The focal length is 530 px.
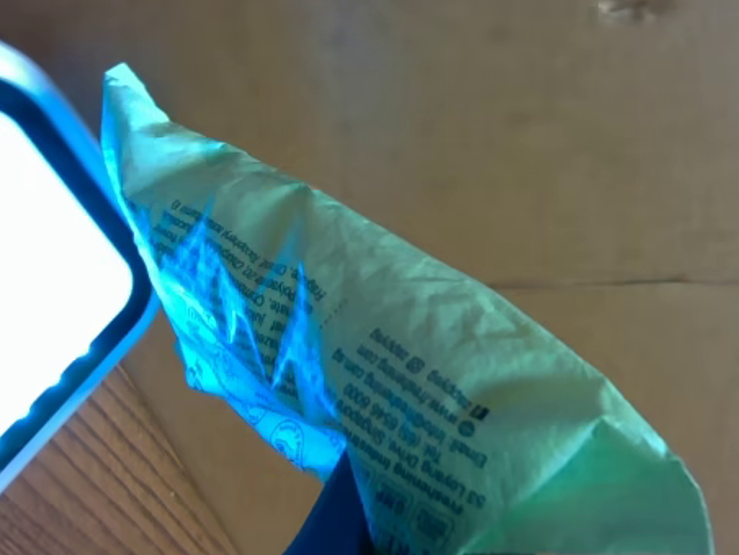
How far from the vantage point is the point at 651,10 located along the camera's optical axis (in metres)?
0.15

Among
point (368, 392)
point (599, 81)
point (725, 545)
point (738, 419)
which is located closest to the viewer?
point (368, 392)

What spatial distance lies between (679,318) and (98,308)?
0.21 meters

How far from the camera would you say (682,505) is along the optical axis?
6.7 cm

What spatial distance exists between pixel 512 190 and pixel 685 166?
5.9cm

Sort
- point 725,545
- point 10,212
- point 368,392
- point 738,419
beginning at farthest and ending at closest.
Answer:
point 725,545
point 738,419
point 10,212
point 368,392

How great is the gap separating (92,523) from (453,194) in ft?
0.70

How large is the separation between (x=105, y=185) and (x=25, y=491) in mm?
147

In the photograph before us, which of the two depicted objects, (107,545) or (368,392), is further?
(107,545)

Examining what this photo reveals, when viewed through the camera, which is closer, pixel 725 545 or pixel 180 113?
pixel 180 113

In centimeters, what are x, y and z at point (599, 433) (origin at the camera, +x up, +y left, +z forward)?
(-2.0, -3.0, 6.6)

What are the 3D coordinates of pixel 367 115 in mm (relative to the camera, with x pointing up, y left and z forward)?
(57, 1, 187)

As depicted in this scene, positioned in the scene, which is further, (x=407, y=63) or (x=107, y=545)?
(x=107, y=545)

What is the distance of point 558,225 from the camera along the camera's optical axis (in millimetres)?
196

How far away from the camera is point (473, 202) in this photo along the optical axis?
0.20 m

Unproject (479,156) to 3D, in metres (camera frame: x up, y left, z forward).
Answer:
(0.043, -0.040, 0.187)

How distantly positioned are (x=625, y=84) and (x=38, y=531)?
0.898 feet

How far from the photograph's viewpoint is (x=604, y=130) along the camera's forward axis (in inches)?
6.81

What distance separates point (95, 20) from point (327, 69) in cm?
8.1

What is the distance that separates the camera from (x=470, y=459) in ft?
0.21

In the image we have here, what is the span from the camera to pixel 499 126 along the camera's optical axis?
180 millimetres

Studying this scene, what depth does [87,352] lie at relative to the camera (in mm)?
144

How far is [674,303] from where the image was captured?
8.08 inches
